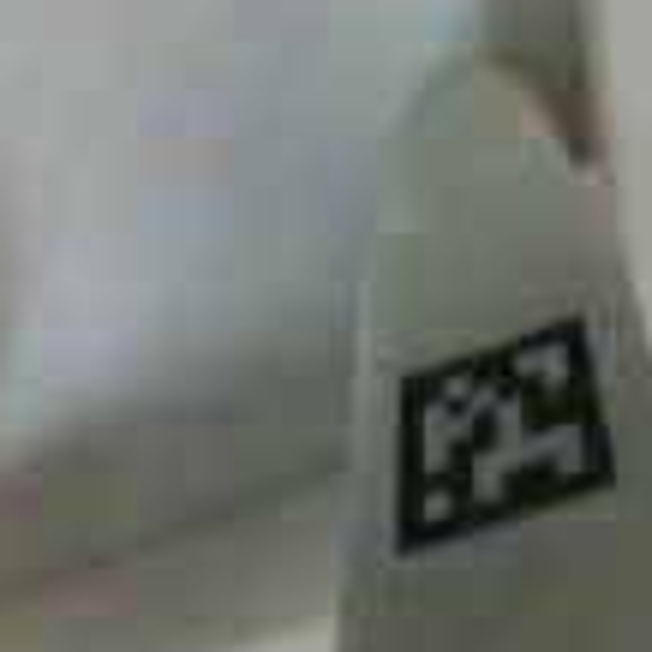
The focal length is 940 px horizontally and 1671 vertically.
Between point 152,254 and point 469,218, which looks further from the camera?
point 152,254

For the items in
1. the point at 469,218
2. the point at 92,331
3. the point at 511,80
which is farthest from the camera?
the point at 92,331

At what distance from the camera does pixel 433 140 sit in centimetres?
13.6

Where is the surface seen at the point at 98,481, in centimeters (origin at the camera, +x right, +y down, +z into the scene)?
(-3.9, 1.5, 16.8)

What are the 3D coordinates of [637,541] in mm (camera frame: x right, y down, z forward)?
(26, 10, 76)

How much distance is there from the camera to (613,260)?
0.338ft

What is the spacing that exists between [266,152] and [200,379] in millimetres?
26

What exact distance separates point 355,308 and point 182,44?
36 mm

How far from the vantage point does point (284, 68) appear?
0.15 meters

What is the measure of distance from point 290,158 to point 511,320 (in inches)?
2.31

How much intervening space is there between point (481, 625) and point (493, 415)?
0.02m

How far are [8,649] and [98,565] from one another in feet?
0.05

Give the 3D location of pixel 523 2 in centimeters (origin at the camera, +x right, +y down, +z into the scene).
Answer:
(3.0, -2.8, 14.4)

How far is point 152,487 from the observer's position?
16.7cm

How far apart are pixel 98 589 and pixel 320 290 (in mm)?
48

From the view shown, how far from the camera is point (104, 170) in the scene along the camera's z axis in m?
0.15

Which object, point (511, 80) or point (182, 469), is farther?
point (182, 469)

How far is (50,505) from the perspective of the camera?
0.17 metres

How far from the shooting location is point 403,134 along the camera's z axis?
0.15 m

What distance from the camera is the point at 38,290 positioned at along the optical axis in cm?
16.0

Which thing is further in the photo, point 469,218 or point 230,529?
point 230,529

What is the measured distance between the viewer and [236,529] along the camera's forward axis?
0.17 meters

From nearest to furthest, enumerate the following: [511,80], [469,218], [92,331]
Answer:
[469,218] → [511,80] → [92,331]
